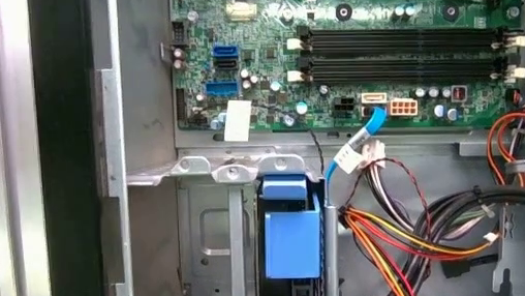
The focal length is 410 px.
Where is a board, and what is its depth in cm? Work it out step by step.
Pixel: (235, 2)
Edge pixels: (181, 26), (519, 26)
Apparent span = 519 - 181 = 338 px
Physical span: about 23.9 cm
Depth = focal length * physical span / apparent span = 410 * 23.9 / 338 = 29.0 cm
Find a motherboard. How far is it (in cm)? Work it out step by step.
Pixel: (322, 23)
Edge pixels: (172, 26), (519, 26)
Apparent span = 519 - 172 = 347 px
Physical span: about 24.5 cm
Depth = focal length * physical span / apparent span = 410 * 24.5 / 347 = 28.9 cm
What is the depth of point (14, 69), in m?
0.309
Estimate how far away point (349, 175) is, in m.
0.308
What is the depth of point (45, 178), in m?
0.140
